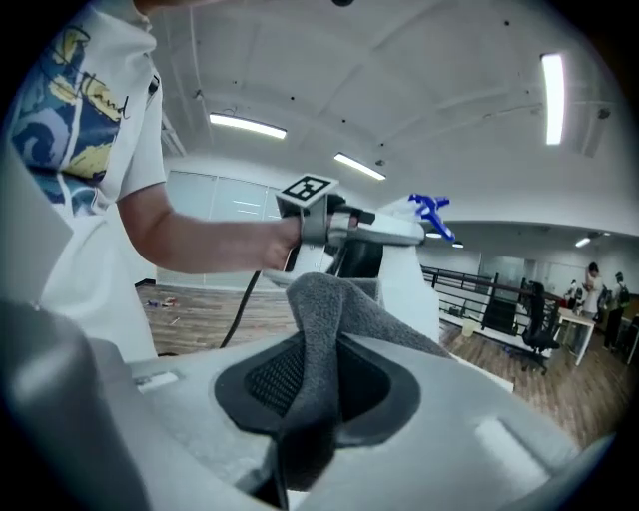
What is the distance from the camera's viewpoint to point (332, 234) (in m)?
0.172

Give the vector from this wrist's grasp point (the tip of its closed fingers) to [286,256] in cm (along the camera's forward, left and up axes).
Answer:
(6.7, 3.5, 5.3)

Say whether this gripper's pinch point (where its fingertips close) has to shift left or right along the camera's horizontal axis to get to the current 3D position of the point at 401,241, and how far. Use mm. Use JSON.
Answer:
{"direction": "right", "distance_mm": 94}

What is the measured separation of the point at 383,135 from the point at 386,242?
3.578m

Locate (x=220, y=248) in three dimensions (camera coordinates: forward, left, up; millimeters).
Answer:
(169, 128, 11)

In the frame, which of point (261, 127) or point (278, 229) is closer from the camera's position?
point (278, 229)

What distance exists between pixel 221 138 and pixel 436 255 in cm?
775.3

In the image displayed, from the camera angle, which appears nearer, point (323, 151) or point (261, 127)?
point (261, 127)

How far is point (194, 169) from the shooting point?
2255mm

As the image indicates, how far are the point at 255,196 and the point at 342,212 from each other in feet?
10.845

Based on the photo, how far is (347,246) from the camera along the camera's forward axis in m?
0.182

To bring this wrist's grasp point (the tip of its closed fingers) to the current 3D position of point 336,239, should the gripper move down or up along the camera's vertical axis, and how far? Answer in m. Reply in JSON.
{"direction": "up", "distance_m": 0.074}

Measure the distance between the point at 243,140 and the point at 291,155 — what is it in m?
1.125

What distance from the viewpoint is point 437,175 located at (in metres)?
2.644

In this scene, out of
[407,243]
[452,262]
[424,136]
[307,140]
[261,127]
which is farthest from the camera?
[452,262]

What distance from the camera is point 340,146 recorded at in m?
2.975

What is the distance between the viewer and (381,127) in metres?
2.279

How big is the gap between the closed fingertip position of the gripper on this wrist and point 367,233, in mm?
110

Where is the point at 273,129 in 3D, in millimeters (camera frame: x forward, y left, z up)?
(1778, 718, 1881)

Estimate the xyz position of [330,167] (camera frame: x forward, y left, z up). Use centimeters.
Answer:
(356.5, -23.3, 231.9)

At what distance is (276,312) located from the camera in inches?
91.82

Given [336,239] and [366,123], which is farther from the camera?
[366,123]

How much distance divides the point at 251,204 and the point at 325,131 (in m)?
2.172

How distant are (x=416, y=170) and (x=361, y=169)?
174.1cm

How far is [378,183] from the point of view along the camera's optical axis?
4215 mm

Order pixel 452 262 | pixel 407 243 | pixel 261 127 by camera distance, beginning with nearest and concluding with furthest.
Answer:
1. pixel 407 243
2. pixel 261 127
3. pixel 452 262

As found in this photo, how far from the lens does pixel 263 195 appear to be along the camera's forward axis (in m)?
2.963
